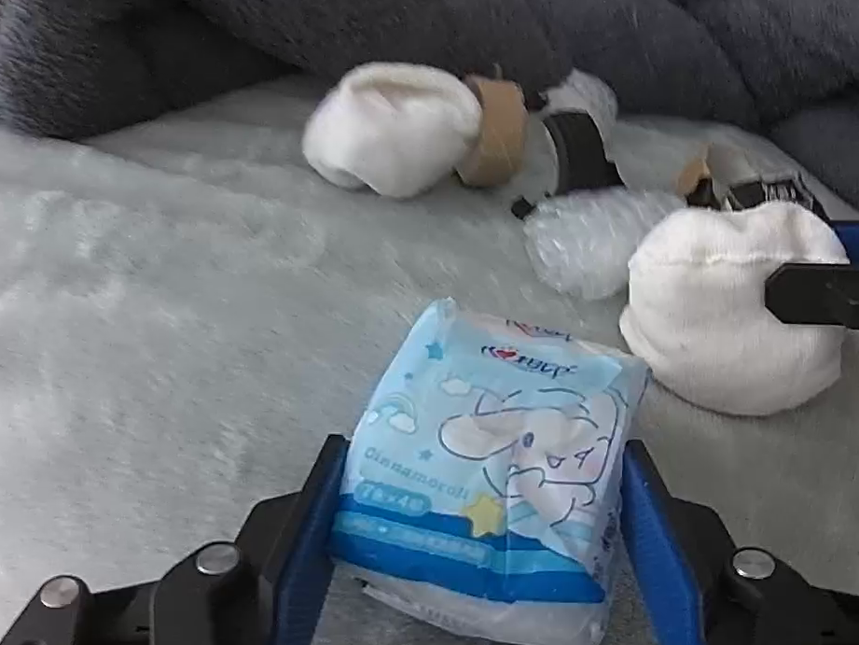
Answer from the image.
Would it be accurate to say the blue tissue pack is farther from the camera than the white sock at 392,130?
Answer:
No
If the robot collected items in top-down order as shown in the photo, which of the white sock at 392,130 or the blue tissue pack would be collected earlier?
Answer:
The white sock
